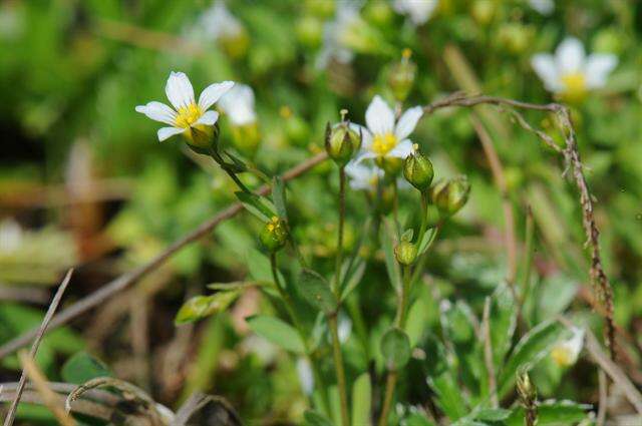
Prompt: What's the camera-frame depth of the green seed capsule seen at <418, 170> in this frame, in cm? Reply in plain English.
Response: Depth: 10.3 cm.

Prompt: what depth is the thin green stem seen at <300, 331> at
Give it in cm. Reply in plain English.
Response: The depth is 11.4 cm.

